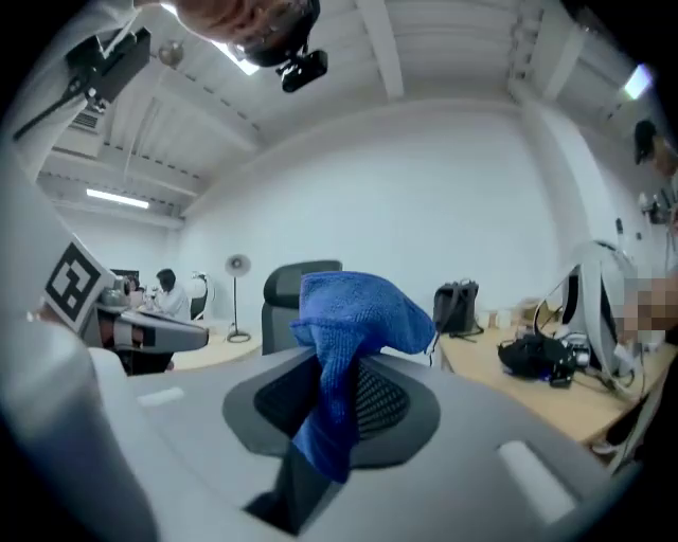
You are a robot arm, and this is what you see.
The camera is separated from the point at column 368, row 357 by 86 millimeters.
Given the point at column 408, row 394 and the cloth at column 350, row 329, the farther one from the lens is the cloth at column 350, row 329.
The picture puts the point at column 360, row 335 at a depth of 89 millimeters.
In this image, the depth of the point at column 371, row 365 is roughly 76 millimeters.
The camera is separated from the point at column 379, row 356 by 86 millimeters.
